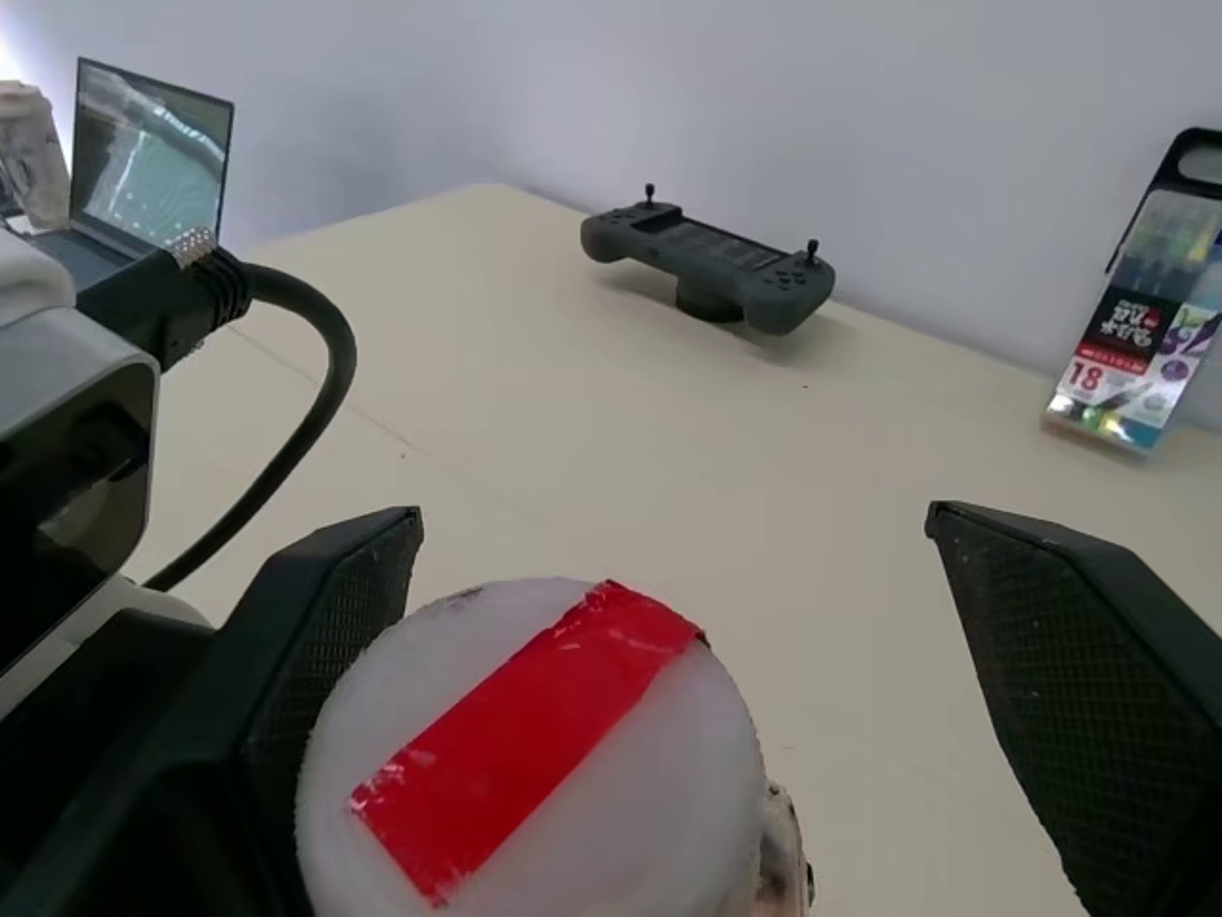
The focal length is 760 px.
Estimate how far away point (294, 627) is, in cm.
6.7
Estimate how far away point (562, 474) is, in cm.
42.8
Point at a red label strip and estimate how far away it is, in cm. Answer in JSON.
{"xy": [443, 803], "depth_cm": 6.1}
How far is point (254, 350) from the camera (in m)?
0.520
